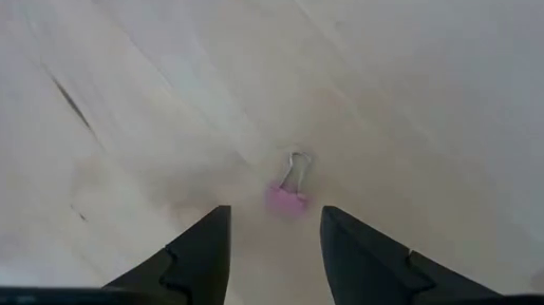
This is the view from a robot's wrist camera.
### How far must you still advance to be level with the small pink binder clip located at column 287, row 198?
35 millimetres ahead.

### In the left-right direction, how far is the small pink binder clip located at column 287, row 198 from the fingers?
Best guess: 7 millimetres to the right.

